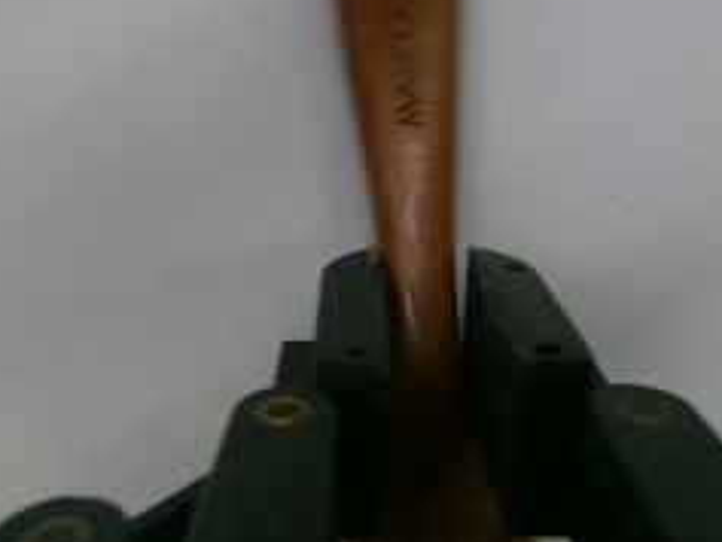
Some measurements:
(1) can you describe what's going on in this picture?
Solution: a dark gripper has its two jaws on either side of a smooth brown wooden handle with some lettering on it. the background is a plain pale surface. the ends of the handle are out of view, so it's hard to say what tool it belongs to.
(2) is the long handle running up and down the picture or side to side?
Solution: it runs up and down the picture.
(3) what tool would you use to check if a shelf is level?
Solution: a spirit level
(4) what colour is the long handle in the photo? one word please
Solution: brown
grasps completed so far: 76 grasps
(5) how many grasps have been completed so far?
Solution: 76 grasps have been completed so far.
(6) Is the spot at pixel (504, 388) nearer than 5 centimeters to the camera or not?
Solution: No
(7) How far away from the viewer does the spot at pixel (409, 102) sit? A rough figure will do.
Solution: 9 centimeters
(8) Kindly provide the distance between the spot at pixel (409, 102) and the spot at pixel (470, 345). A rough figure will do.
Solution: 4 centimeters
